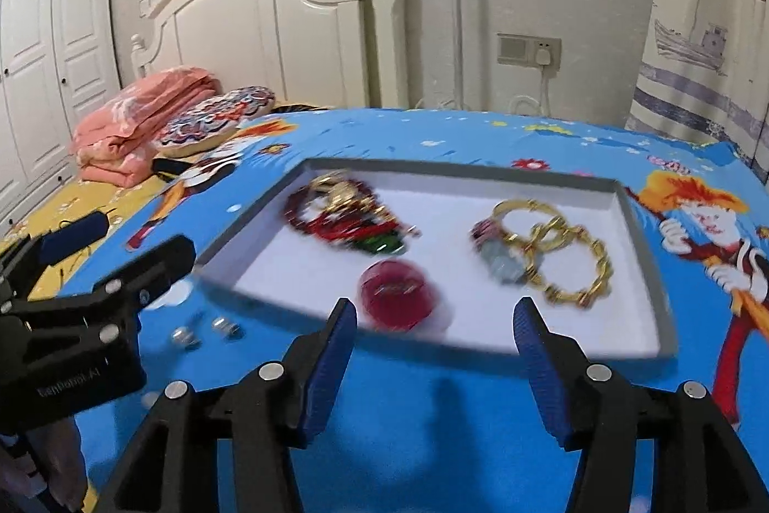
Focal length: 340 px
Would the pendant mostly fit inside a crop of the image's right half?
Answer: yes
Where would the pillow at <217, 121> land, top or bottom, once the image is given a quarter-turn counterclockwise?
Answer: bottom
